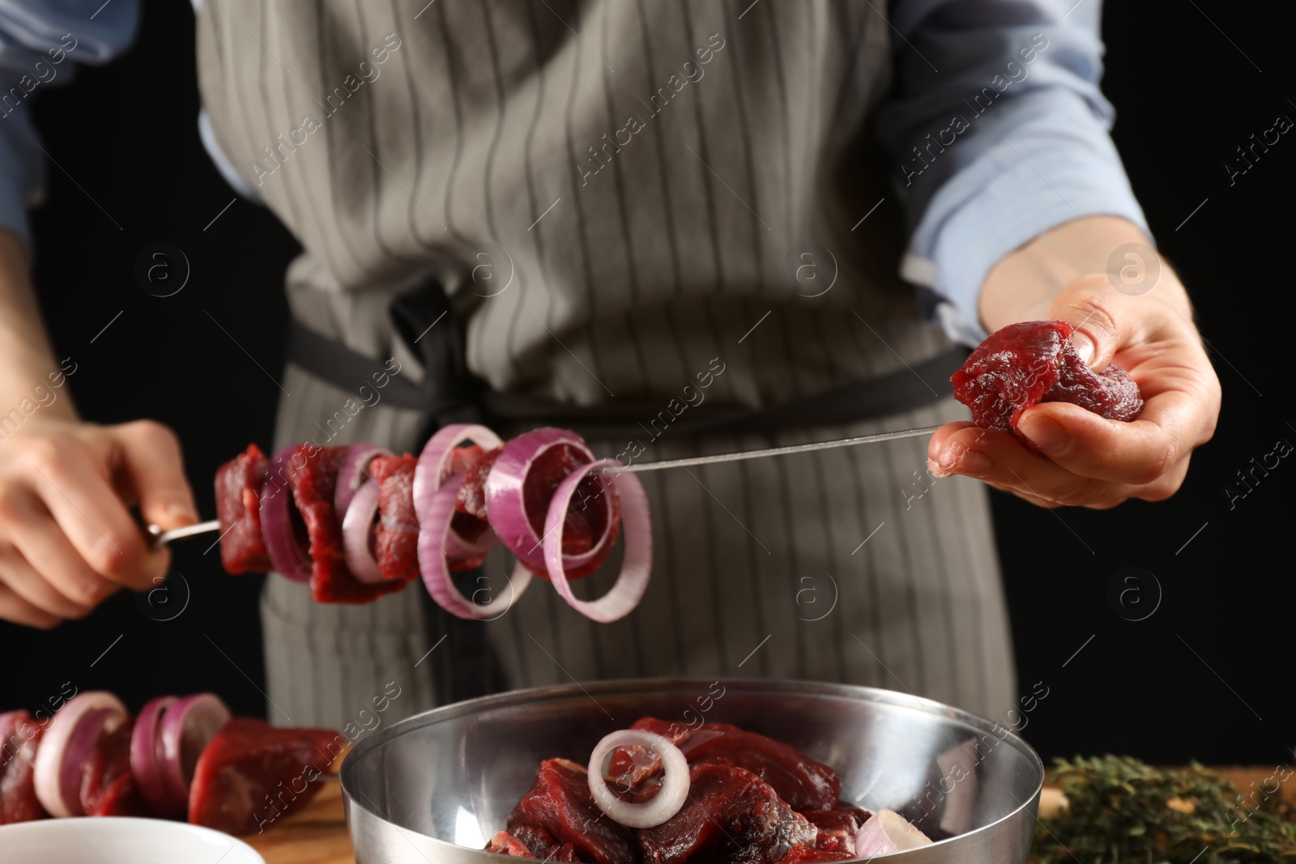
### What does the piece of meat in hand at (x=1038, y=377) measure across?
39 mm.

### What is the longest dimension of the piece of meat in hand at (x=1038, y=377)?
57 mm.

